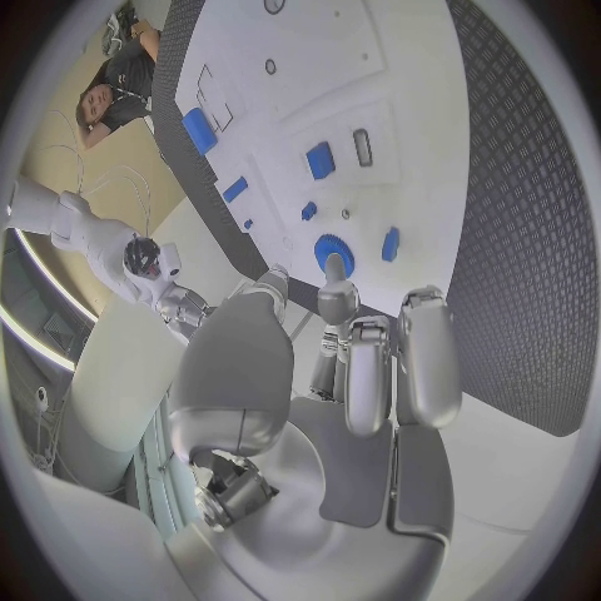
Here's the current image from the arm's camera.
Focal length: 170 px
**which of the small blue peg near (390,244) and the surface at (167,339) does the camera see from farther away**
the surface at (167,339)

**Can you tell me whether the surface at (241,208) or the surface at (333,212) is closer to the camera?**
the surface at (333,212)

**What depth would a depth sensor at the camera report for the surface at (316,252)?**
0.239 m

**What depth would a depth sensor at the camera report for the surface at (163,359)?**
1.300 m

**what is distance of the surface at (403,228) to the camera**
0.137 m

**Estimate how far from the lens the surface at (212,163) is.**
0.265 m

